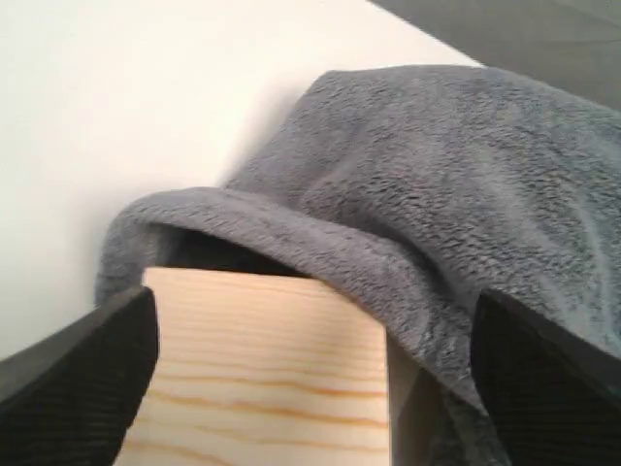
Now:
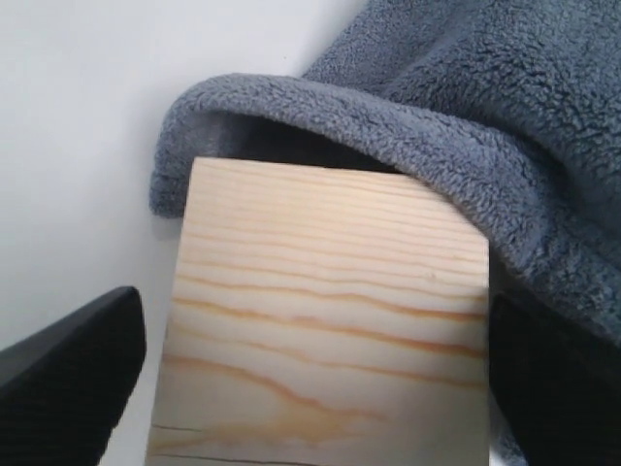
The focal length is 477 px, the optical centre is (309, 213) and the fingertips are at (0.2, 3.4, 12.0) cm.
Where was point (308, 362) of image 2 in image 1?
[245, 440]
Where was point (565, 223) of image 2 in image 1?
[443, 311]
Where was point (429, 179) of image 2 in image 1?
[337, 285]
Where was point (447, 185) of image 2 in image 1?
[351, 290]
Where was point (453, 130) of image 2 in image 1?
[354, 243]
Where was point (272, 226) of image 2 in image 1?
[213, 325]
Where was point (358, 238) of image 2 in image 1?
[287, 330]
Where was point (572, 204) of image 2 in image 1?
[446, 296]
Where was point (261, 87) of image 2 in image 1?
[197, 208]
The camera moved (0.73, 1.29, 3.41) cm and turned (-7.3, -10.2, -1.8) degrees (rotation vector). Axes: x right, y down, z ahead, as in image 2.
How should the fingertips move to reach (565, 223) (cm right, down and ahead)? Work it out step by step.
Same point in image 1: (443, 311)
Lens distortion: small
Without the rotation = (443, 311) rotated by (7.3, 10.2, 1.8) degrees = (535, 259)
Shift in y = 259 - 223 = 36 px
Pixels from centre = 259 - 213 = 46 px
Depth = (focal length * move down - pixels from centre * move ahead) / shift = (477 * 1.29 - 46 * 3.41) / 36 = (615.33 - 156.86) / 36 = 458.47 / 36 = 12.7 cm
Right of the camera = (x - centre x) * depth / focal length = (565 - 309) * 12.7 / 477 = 6.8 cm
Down from the camera = (y - centre y) * depth / focal length = (223 - 213) * 12.7 / 477 = 0.3 cm
From the fingertips = (right, down, depth) - fingertips = (6.8, 0.3, 12.7) - (0.2, 3.4, 12.0) = (6.6, -3.1, 0.7) cm
Between the fingers? no
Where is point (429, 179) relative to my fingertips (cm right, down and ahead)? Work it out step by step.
Same point in image 1: (337, 285)
Lens distortion: small
Without the rotation = (337, 285) rotated by (7.3, 10.2, 1.8) degrees = (422, 227)
Shift in y = 227 - 179 = 48 px
Pixels from centre = 227 - 213 = 14 px
Depth = (focal length * move down - pixels from centre * move ahead) / shift = (477 * 1.29 - 14 * 3.41) / 48 = (615.33 - 47.74) / 48 = 567.59 / 48 = 11.8 cm
Right of the camera = (x - centre x) * depth / focal length = (429 - 309) * 11.8 / 477 = 3.0 cm
Down from the camera = (y - centre y) * depth / focal length = (179 - 213) * 11.8 / 477 = -0.8 cm
From the fingertips = (right, down, depth) - fingertips = (3.0, -0.8, 11.8) - (0.2, 3.4, 12.0) = (2.8, -4.2, -0.2) cm
Between the fingers? no
